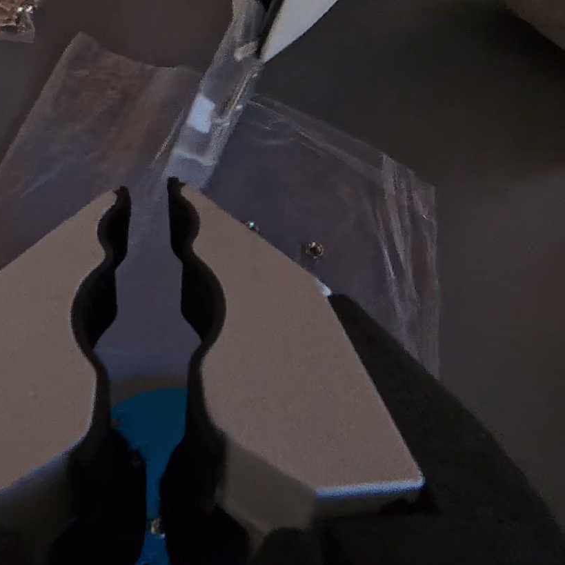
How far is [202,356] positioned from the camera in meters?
0.085

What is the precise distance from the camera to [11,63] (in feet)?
0.669

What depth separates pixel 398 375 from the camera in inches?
3.45

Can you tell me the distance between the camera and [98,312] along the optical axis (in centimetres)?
9.7

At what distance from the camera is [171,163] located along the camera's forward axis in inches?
7.58

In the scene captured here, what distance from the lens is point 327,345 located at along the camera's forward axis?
90 mm

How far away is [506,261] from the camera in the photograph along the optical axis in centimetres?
26.0

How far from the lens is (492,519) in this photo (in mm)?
72

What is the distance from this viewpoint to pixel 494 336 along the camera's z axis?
239mm
